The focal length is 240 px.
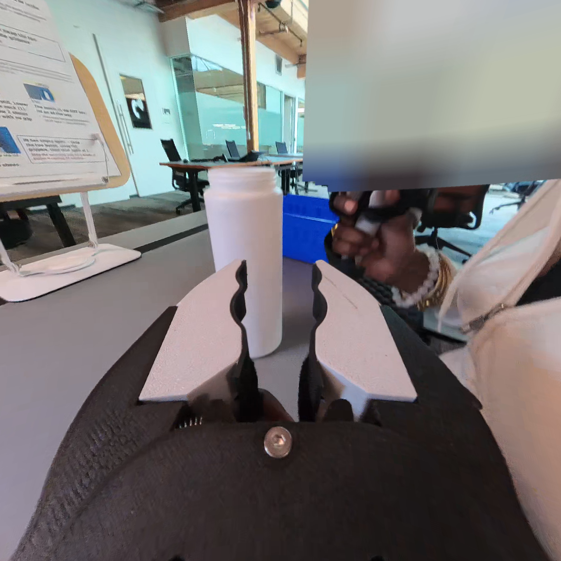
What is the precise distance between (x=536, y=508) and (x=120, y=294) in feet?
1.62

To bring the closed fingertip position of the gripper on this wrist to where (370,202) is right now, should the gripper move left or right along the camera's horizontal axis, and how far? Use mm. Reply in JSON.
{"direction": "right", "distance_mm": 82}

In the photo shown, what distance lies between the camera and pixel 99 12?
141.05 inches

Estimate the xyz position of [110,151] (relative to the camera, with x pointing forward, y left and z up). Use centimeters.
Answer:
(48.7, 35.1, 26.7)

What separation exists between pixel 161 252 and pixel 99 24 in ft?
18.13

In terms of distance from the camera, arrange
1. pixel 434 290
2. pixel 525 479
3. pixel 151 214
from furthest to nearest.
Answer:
1. pixel 151 214
2. pixel 434 290
3. pixel 525 479

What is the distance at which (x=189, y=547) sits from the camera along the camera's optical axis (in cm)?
3.7

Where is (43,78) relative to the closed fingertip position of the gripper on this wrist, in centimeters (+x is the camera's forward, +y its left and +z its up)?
(25.3, 39.9, 33.0)

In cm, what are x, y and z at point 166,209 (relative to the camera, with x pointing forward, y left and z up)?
(383.6, 185.5, 115.0)

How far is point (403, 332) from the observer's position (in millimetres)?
80

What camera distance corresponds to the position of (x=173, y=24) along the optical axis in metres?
4.28

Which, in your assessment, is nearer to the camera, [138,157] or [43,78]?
[43,78]

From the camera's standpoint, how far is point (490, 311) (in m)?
0.19

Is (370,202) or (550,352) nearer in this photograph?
(550,352)

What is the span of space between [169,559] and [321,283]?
3.44 inches

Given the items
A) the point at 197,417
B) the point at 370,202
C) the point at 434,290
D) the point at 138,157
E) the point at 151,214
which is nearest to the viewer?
the point at 197,417

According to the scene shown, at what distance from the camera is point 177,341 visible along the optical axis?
7.8cm

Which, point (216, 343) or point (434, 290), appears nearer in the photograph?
point (216, 343)

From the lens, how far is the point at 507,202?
4.01m

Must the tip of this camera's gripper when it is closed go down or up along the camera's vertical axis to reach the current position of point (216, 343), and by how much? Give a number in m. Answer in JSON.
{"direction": "down", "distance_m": 0.030}

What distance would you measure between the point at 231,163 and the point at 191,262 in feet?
8.55

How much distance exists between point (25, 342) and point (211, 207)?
31.6cm

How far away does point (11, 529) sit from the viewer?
153mm

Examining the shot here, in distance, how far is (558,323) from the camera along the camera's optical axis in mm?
138

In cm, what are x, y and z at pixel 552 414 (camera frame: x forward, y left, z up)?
(12.4, -14.3, -7.0)

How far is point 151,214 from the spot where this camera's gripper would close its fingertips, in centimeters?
412.2

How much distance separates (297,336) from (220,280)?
0.22m
